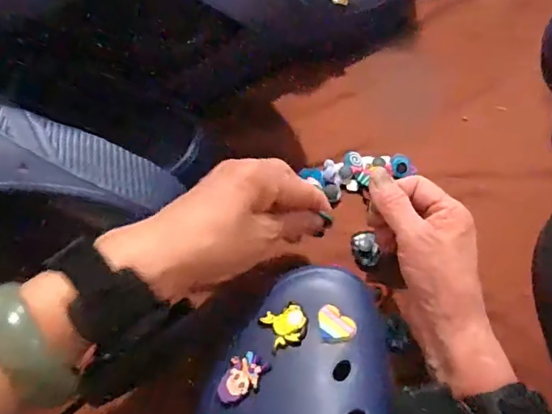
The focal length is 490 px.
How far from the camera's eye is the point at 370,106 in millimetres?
486

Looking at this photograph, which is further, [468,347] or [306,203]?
[306,203]

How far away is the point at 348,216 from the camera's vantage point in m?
0.415

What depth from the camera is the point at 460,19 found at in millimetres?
513

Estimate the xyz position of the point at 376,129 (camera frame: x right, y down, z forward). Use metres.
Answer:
(0.101, -0.077, 0.476)

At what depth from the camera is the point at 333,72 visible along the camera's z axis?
1.603 feet

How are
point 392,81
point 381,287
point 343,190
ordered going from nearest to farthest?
point 381,287
point 343,190
point 392,81

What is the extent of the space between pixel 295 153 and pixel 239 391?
22.2 centimetres

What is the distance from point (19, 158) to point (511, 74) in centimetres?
44.2

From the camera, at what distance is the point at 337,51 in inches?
19.13

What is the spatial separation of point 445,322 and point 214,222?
149 millimetres

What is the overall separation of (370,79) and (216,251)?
0.287 m

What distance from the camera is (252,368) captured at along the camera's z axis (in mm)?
303

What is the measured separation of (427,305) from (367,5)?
329 mm

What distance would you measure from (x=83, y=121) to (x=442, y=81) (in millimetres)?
338

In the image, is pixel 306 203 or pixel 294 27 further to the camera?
pixel 294 27

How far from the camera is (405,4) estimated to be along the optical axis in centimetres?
50.5

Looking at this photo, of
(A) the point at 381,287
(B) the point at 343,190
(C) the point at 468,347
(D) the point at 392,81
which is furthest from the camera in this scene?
(D) the point at 392,81

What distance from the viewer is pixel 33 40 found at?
34.4cm

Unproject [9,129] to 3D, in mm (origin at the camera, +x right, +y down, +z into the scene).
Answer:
(-169, -51, 341)

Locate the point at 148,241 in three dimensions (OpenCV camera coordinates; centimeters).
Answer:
(-6.6, 1.7, 27.7)

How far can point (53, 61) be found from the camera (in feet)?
1.158
